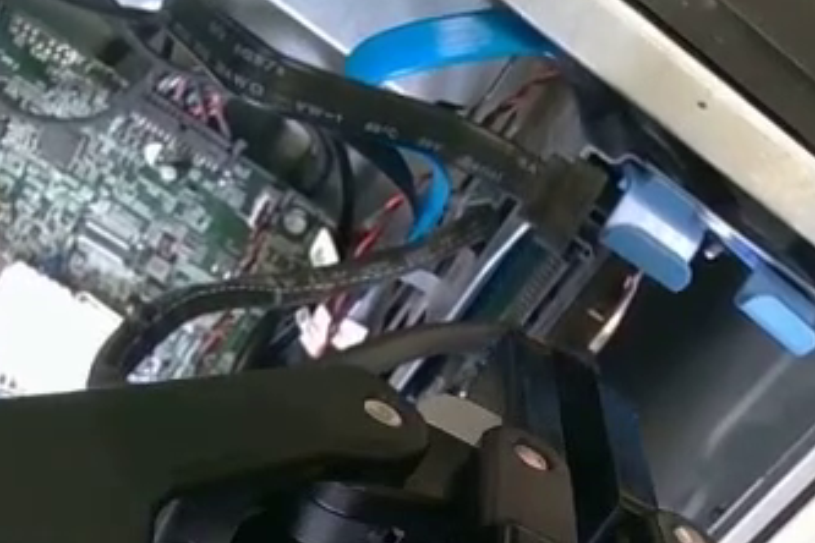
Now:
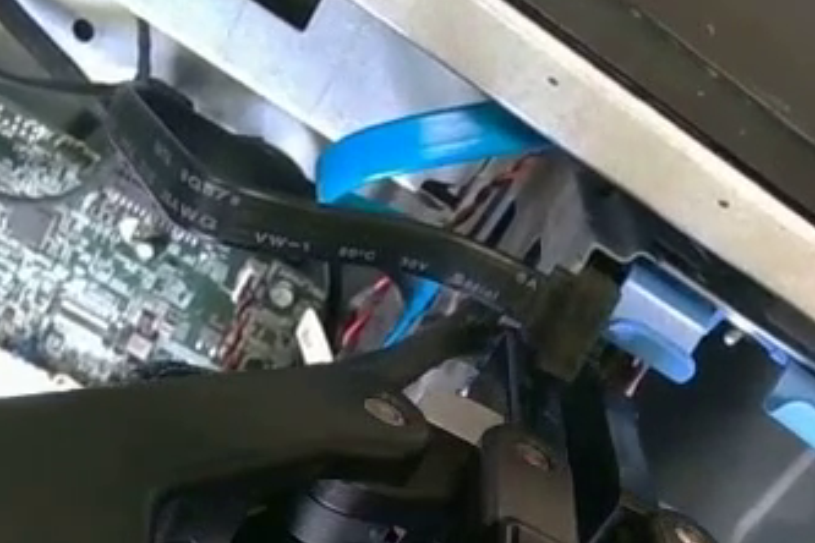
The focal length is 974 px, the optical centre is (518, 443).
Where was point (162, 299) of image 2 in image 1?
[182, 223]
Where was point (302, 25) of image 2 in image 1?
out of view
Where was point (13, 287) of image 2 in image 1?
[40, 206]
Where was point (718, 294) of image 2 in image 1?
[697, 195]
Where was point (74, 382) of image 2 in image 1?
[96, 303]
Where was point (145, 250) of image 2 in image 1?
[168, 173]
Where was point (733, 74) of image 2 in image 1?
out of view
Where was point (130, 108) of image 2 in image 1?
out of view
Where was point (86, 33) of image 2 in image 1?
out of view
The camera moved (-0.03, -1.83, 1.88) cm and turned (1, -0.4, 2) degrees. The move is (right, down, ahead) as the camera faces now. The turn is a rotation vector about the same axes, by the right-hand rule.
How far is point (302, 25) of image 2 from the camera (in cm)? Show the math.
Same point in image 1: out of view, so can't triangulate
Depth ≈ 18.6 cm
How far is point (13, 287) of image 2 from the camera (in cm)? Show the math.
Same point in image 1: (40, 206)
Lens distortion: small
Corrected for the turn = (40, 206) rotated by (-1, 0.4, -2) degrees = (43, 241)
Parallax in y = 241 - 287 = -46 px
Pixels from centre = 241 - 443 = -202 px
Depth = (focal length × move down - pixels from centre × move ahead) / parallax = (974 × (-1.83) - (-202) × 1.88) / (-46) = (-1782.42 - (-379.76)) / (-46) = -1402.66 / (-46) = 30.5 cm
